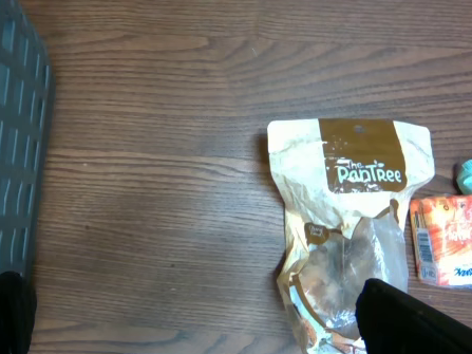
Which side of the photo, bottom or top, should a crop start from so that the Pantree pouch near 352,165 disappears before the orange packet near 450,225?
top
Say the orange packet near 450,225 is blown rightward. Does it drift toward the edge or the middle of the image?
the edge
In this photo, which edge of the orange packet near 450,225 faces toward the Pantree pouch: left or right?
left
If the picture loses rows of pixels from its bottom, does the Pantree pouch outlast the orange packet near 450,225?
yes
